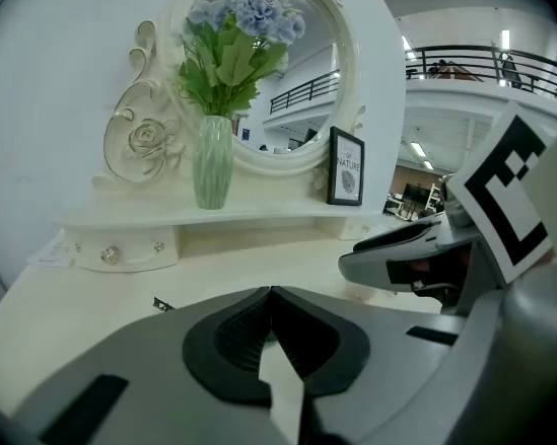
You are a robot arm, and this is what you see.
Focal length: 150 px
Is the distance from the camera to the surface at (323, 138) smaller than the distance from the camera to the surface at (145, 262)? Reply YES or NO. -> NO
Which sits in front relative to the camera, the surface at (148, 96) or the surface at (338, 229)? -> the surface at (148, 96)
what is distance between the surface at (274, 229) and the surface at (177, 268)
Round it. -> 25 cm
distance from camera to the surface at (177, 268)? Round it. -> 20 cm
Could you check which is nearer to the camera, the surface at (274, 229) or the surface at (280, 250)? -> the surface at (280, 250)
